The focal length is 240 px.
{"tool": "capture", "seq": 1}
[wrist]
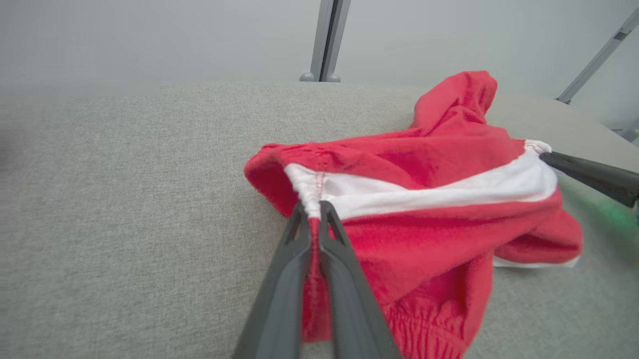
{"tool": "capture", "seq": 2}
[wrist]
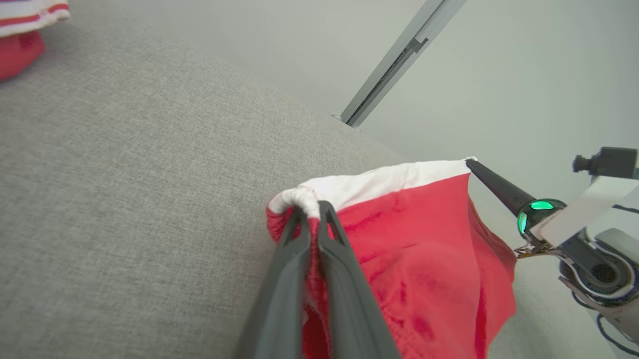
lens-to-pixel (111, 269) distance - 10 centimetres
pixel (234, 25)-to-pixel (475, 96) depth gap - 13 centimetres
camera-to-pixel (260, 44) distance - 56 centimetres
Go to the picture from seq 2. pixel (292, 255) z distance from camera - 7 centimetres
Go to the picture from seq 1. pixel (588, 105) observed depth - 100 centimetres
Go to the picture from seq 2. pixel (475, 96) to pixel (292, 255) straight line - 78 centimetres
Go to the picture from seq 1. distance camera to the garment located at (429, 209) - 12 centimetres
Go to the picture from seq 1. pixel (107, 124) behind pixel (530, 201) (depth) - 6 centimetres
